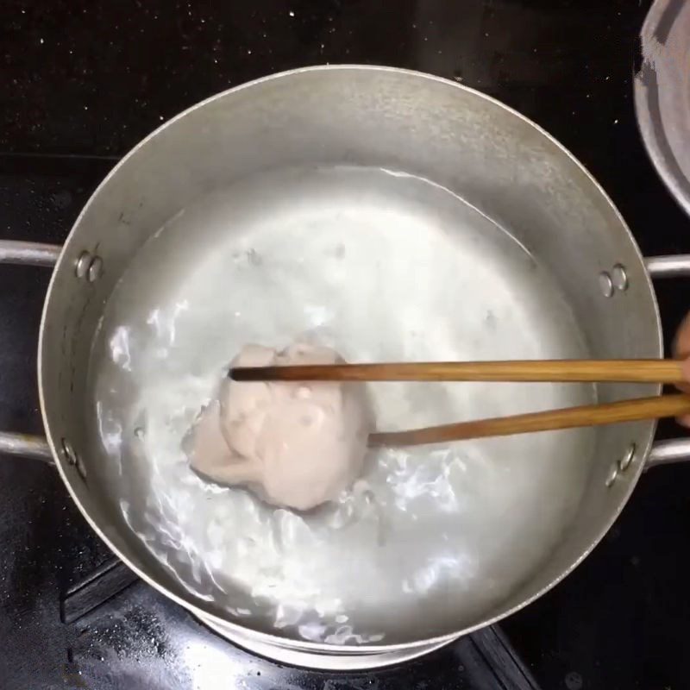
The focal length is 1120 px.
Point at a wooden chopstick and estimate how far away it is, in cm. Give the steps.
Position in the image: (473, 370)
Opposite edges: (231, 373), (680, 370)
Span in pixels = sqrt((680 - 231)**2 + (373 - 370)**2) = 449 px
Actual span ~ 17.0 cm
Distance from the camera = focal length * actual span / span in pixels = 1120 * 17.0 / 449 = 42.4 cm
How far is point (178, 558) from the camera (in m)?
0.525
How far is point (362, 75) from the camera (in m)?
0.499
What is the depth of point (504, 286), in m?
0.576
